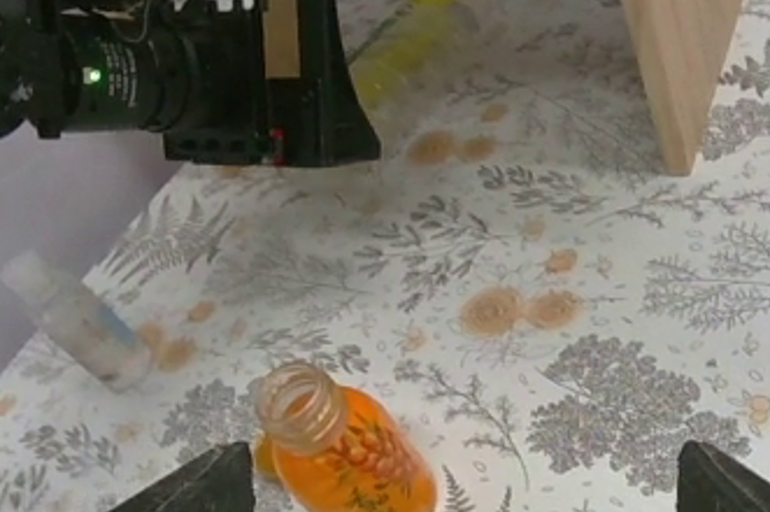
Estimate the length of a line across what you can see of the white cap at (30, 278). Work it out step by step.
True size ~ 3.4 cm
Edge pixels: (12, 260), (51, 299)
Size in pixels = sqrt((51 - 12)**2 + (299 - 260)**2) = 55 px
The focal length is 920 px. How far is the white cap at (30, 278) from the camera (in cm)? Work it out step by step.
Depth = focal length * true size / size in pixels = 920 * 3.4 / 55 = 56.9 cm
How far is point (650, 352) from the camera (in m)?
0.513
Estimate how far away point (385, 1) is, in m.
0.849
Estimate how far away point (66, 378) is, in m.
0.683
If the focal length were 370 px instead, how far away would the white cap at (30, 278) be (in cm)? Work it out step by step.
Depth = focal length * true size / size in pixels = 370 * 3.4 / 55 = 22.9 cm
